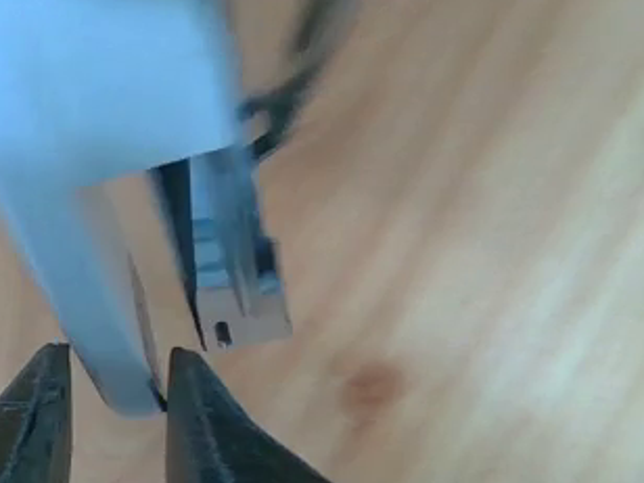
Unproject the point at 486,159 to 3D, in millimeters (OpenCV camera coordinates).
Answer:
(35, -18, 215)

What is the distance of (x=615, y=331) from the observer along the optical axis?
0.217 metres

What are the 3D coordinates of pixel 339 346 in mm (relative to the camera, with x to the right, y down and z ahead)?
(3, 25, 221)

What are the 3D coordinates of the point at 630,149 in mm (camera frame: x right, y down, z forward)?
(64, -20, 214)

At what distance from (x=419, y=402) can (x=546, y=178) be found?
5.8cm

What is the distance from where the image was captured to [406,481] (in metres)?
0.223

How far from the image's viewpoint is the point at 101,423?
226 mm

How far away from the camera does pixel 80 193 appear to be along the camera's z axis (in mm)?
92

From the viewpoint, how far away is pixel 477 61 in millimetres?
213

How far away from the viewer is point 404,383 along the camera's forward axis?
221 mm

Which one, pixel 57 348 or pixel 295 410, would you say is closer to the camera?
pixel 57 348

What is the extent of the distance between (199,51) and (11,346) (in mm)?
164

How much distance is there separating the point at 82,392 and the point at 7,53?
0.161m

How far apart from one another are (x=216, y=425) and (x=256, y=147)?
0.118 metres

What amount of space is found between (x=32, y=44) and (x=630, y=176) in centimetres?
16.4

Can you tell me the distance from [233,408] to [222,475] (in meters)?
0.023

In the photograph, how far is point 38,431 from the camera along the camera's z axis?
98 millimetres

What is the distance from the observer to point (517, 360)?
0.219 m

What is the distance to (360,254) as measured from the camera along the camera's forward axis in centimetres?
21.8
